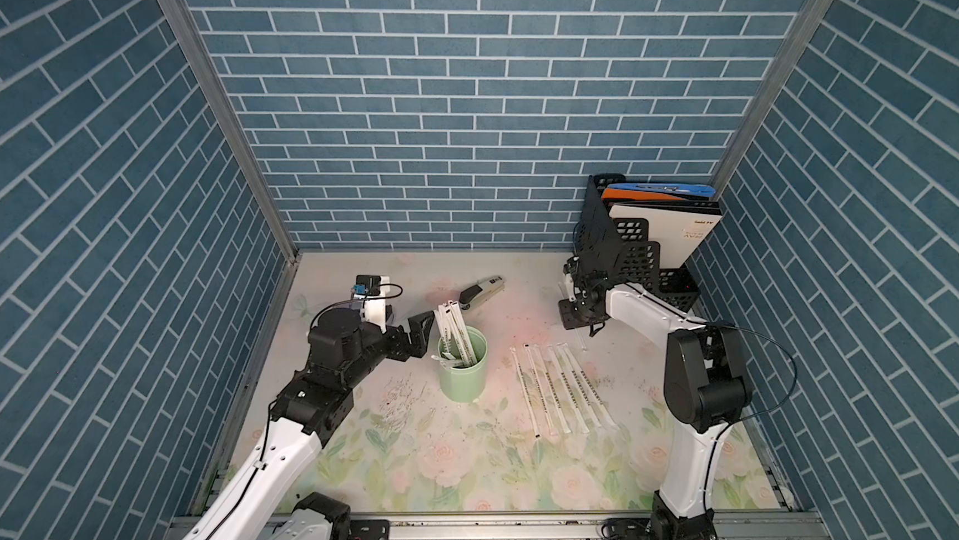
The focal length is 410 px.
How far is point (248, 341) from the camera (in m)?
1.042
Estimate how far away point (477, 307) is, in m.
1.097
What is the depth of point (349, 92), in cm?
90.6
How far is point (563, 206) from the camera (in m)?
1.148
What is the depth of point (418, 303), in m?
1.112
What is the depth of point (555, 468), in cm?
84.3
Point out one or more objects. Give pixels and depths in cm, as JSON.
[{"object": "black mesh file holder", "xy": [603, 240], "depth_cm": 97.1}, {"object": "green cylindrical cup", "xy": [465, 383], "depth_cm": 87.4}, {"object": "blue folder", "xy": [685, 191], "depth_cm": 96.9}]
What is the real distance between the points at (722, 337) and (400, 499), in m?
0.648
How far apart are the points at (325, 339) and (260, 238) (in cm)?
72.4
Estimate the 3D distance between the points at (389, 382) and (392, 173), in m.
0.531
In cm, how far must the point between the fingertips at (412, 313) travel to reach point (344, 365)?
21.1
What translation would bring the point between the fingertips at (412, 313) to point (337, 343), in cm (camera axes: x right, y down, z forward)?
-6.8, 2.6, -21.3
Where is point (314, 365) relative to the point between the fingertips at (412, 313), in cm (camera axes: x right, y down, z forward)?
-10.5, 5.9, -19.3
